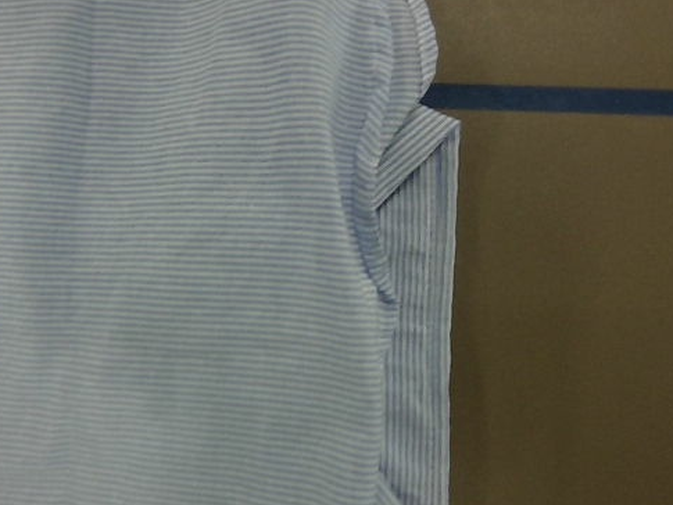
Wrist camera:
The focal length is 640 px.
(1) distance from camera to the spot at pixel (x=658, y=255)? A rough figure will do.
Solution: 9 in
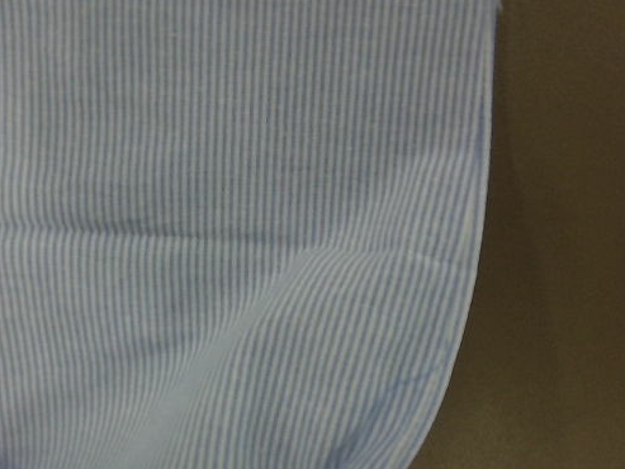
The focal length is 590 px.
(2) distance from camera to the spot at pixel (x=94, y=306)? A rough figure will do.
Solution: 7 in
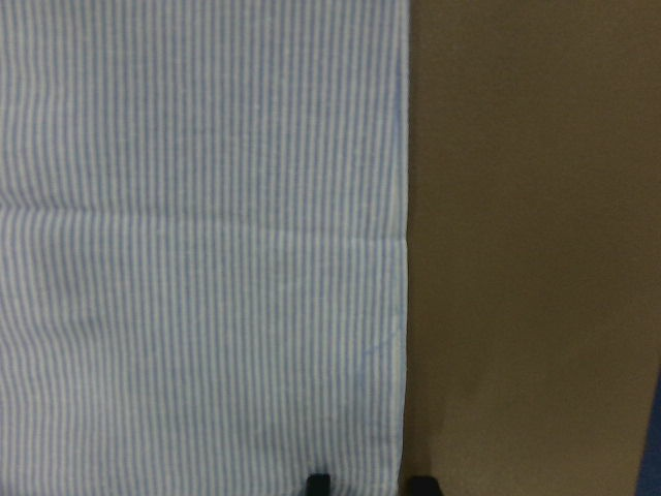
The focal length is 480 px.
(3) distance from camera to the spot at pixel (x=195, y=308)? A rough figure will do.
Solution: 6 in
